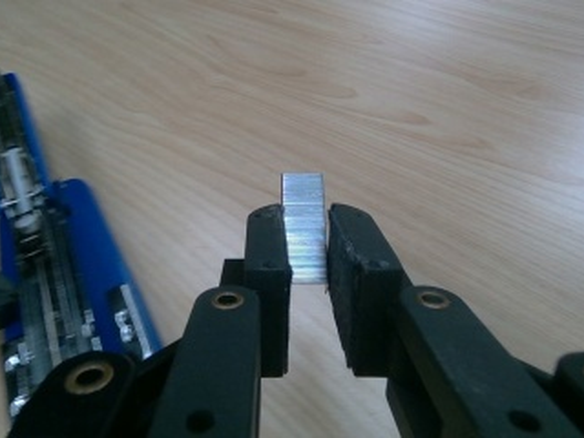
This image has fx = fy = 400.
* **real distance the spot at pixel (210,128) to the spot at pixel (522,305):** 7.5 inches
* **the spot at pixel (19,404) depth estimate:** 5.4 inches
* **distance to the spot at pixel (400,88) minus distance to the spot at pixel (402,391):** 7.4 inches
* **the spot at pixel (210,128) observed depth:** 9.7 inches
